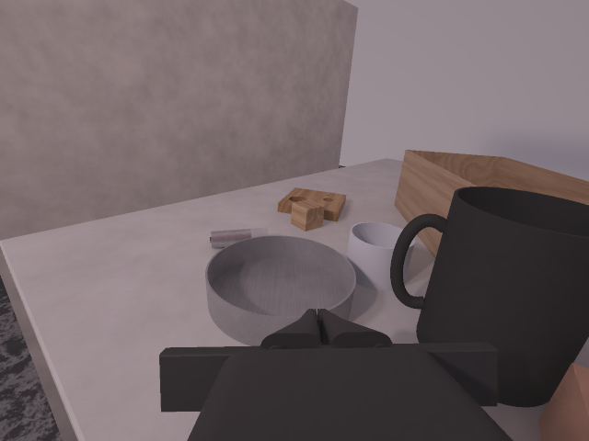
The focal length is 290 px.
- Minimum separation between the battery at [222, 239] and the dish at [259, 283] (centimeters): 3.4
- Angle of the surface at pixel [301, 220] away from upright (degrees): 0
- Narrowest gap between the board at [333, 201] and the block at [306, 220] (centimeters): 1.1
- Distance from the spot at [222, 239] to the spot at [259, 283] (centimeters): 8.9
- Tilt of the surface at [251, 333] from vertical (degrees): 1
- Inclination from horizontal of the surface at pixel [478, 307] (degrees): 90
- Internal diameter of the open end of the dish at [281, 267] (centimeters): 13.3
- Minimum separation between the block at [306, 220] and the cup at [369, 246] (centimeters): 9.4
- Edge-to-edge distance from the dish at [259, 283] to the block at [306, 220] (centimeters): 8.6
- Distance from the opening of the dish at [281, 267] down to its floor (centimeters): 2.8
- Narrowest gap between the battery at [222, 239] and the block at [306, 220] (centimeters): 6.3
